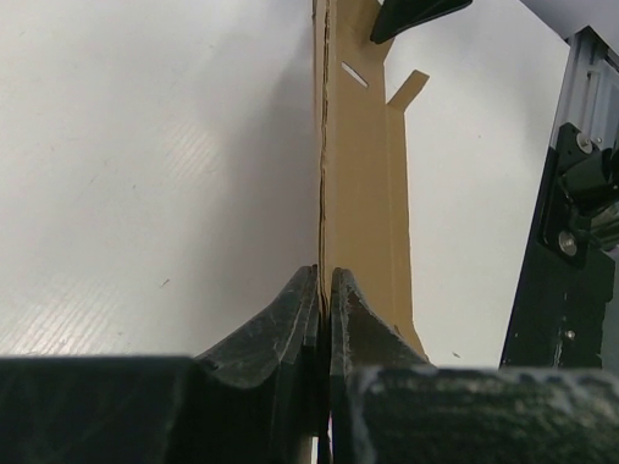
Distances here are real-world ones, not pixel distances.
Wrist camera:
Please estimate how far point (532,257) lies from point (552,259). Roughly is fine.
About 1 inch, straight-line.
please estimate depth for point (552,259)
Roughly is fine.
About 20 inches from the camera.
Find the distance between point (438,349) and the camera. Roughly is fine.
I'd say 17 inches.
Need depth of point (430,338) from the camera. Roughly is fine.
Its depth is about 17 inches.
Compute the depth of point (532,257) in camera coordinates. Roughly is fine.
About 20 inches from the camera.
